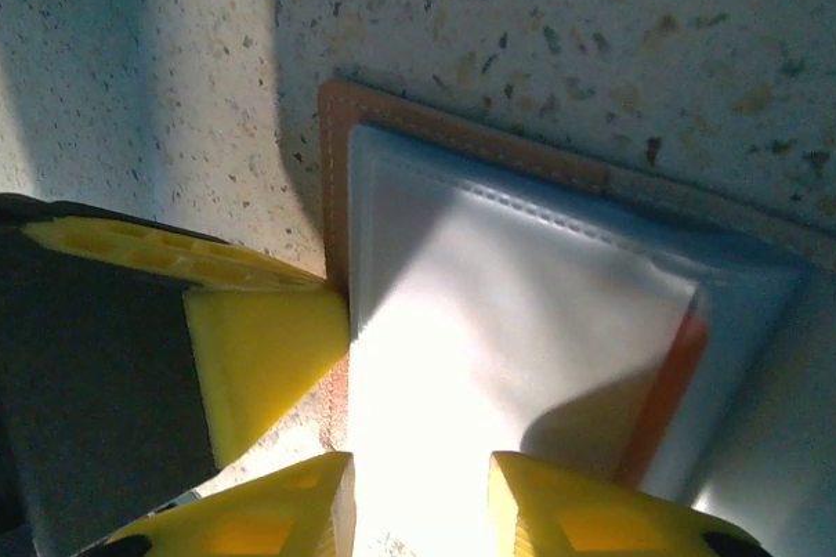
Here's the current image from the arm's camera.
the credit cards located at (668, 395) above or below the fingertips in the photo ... above
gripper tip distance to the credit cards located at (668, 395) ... 4.4 cm
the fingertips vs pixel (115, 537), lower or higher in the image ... higher
